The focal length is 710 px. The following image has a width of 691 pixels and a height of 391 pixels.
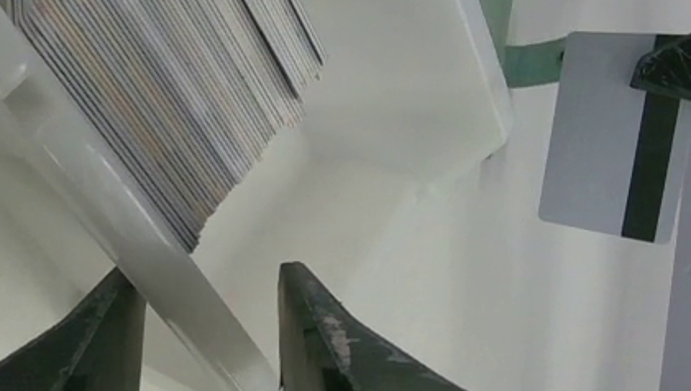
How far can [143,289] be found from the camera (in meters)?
0.120

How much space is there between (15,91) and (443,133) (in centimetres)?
15.0

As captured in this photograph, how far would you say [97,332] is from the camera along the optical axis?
9.8 centimetres

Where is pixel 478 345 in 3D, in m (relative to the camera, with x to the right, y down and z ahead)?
(0.069, 0.080, 0.398)

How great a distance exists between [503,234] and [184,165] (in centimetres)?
30.1

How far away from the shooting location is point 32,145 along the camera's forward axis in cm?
9.7

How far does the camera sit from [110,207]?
0.110 m

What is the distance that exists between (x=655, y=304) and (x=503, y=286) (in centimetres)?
28.9

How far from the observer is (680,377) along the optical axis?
29.73 inches

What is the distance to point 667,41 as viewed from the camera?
306mm

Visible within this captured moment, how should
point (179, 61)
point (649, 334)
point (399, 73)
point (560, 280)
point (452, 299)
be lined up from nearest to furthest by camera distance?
point (179, 61) → point (399, 73) → point (452, 299) → point (560, 280) → point (649, 334)

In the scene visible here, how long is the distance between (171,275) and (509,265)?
317 mm

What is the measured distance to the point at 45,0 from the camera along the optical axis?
0.099m

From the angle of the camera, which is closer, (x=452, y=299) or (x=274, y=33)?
(x=274, y=33)

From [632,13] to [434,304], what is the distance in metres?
0.277

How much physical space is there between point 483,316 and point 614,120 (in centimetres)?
13.1

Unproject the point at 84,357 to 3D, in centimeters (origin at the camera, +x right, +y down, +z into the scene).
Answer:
(-3.4, 2.1, 8.8)

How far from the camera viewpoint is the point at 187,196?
0.126m

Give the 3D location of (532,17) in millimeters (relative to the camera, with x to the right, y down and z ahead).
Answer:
(96, -94, 397)

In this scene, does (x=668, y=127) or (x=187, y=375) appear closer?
(x=187, y=375)

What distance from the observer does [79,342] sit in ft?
0.306

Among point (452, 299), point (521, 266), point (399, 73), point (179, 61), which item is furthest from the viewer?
point (521, 266)
